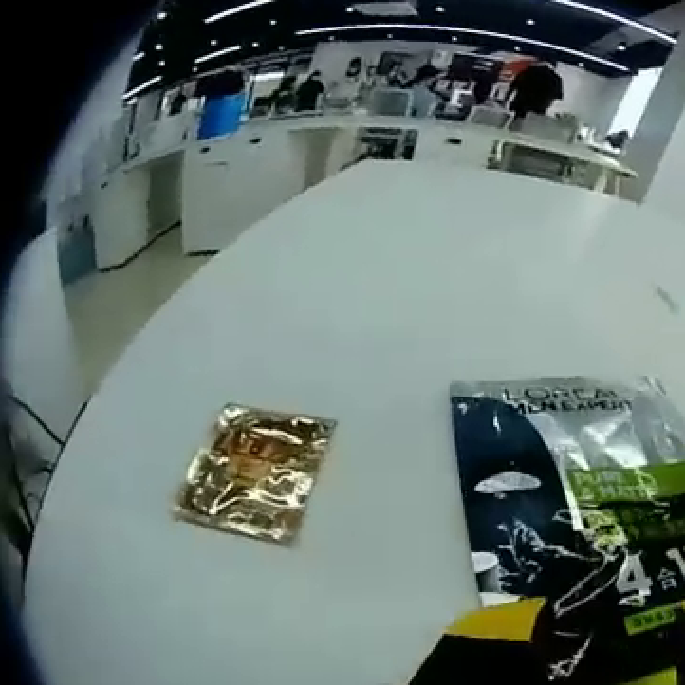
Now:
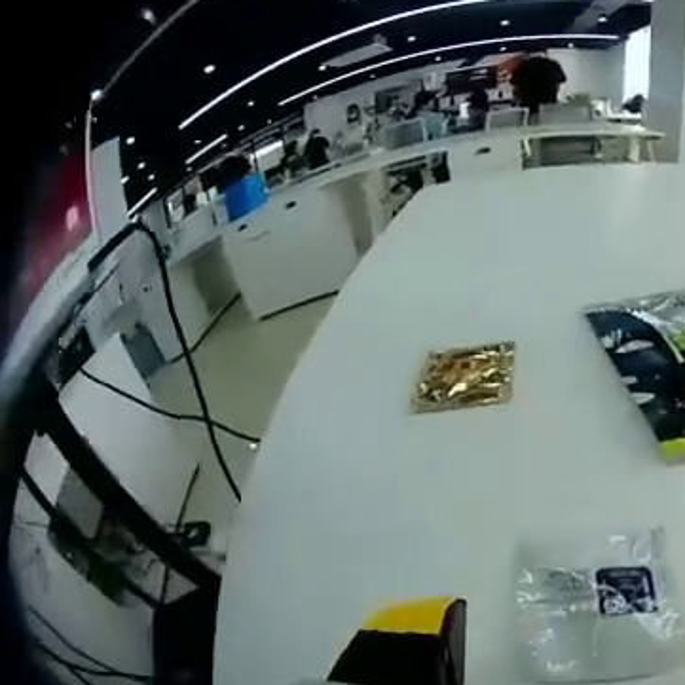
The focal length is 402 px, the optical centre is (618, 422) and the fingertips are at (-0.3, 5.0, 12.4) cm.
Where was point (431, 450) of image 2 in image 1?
[169, 596]
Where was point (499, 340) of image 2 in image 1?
[322, 413]
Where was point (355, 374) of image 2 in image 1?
[149, 413]
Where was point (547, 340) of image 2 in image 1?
[386, 430]
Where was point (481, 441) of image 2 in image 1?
[233, 600]
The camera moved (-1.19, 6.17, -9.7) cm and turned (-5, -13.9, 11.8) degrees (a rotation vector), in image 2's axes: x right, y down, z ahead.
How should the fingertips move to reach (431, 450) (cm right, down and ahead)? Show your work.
Match in image 1: (169, 596)
Lens distortion: too large to triangulate
Depth by eye ≈ 19.3 cm
Right of the camera ≈ -9.7 cm
Down from the camera ≈ 1.5 cm
Offset = (right, down, depth) − fingertips = (-9.7, 1.5, 19.3) − (-0.3, 5.0, 12.4) = (-9.4, -3.5, 6.9) cm
Would closing now pinch that exact spot? no
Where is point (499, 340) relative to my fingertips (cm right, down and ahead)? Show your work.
Match in image 1: (322, 413)
Lens distortion: too large to triangulate
Depth by eye ≈ 26.2 cm
Right of the camera ≈ -8.1 cm
Down from the camera ≈ -5.6 cm
Offset = (right, down, depth) − fingertips = (-8.1, -5.6, 26.2) − (-0.3, 5.0, 12.4) = (-7.8, -10.6, 13.8) cm
Would closing now pinch that exact spot? no
